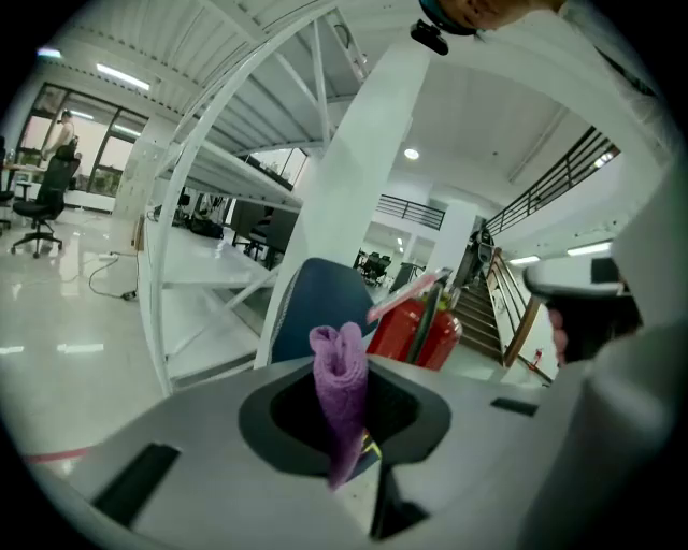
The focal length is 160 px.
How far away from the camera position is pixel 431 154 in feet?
13.79

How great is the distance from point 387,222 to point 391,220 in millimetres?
176

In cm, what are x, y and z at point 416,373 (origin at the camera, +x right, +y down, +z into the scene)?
(3.9, 5.1, 7.2)

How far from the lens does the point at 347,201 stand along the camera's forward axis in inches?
21.94

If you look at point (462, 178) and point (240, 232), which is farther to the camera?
point (462, 178)

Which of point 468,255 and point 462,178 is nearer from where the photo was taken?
point 468,255

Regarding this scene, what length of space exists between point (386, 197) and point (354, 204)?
6023mm

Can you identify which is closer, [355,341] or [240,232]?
[355,341]

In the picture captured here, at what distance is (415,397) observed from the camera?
5.3 cm

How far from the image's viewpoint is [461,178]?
14.122ft

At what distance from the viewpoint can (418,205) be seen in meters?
5.23

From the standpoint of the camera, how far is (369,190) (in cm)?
63.7

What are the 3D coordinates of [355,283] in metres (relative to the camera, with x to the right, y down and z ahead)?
(0.051, 0.032, 0.615)

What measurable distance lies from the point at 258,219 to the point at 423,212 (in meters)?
5.58

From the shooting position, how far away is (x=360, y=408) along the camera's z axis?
3.07 inches

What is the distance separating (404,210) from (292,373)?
625.0 cm

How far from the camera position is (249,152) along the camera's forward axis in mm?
1073

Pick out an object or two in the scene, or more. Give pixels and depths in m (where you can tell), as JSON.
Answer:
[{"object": "cloth", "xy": [341, 387], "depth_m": 0.076}, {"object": "extinguisher", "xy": [413, 329]}]
